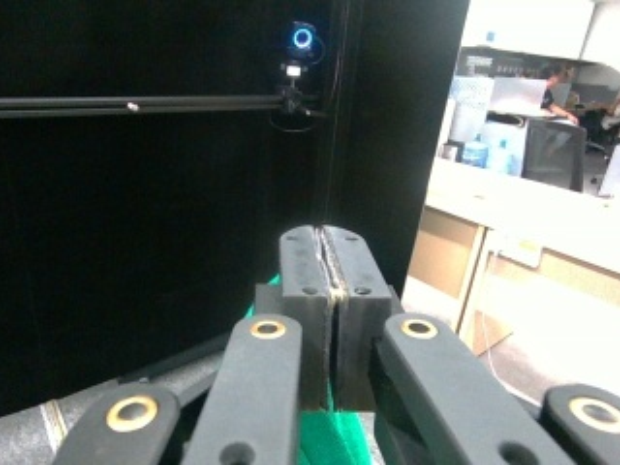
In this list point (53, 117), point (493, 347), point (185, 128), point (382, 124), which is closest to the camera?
point (53, 117)

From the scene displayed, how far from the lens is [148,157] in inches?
45.52

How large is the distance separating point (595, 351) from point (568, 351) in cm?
8.1

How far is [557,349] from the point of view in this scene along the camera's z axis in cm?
153.9

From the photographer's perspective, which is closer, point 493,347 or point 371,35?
point 371,35

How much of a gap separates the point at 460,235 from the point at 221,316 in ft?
3.21

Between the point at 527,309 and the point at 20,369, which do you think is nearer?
the point at 20,369

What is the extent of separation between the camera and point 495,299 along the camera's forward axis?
1666 millimetres

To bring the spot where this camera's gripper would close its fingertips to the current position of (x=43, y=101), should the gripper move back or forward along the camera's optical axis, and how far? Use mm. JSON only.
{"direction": "forward", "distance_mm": 798}

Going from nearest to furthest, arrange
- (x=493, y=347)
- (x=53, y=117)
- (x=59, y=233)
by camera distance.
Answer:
(x=53, y=117) → (x=59, y=233) → (x=493, y=347)

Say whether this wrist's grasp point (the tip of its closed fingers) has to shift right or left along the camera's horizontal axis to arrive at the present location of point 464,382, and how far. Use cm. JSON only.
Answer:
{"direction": "right", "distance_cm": 2.1}

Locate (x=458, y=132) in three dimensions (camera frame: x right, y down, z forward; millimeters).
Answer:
(1768, -1200, 5198)

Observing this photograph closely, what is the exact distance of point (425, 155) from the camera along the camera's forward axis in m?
1.29

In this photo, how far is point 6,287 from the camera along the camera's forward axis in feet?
3.40

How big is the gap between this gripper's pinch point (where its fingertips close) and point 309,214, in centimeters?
147.7

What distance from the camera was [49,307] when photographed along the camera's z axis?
1.13 meters

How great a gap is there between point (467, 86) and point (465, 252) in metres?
3.95

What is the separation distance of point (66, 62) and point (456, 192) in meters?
1.41

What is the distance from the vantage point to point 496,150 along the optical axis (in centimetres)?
488.6

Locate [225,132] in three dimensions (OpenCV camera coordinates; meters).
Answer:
(-0.263, -0.310, 1.294)

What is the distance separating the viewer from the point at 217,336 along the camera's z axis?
1.62m

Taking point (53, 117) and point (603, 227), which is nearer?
point (53, 117)

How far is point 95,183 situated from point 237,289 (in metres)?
0.69

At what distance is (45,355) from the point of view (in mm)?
1177

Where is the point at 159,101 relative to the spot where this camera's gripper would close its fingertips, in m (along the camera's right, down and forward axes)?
(-0.399, -0.354, 0.977)

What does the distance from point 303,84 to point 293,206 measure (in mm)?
444

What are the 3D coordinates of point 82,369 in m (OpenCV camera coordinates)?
(-0.722, 0.434, 1.279)
